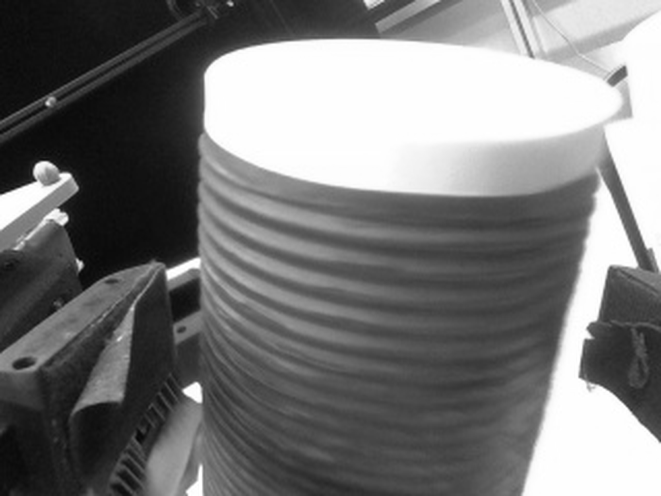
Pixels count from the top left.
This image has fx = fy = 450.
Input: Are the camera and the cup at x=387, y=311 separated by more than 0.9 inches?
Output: yes
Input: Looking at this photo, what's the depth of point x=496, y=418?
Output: approx. 2.4 inches
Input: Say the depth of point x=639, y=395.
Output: approx. 2.9 inches
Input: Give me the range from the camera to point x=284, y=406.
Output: approx. 2.4 inches
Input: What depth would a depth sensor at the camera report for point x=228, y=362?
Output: approx. 2.6 inches
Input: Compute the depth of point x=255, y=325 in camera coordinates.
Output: approx. 2.4 inches
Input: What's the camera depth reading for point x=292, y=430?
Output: approx. 2.4 inches
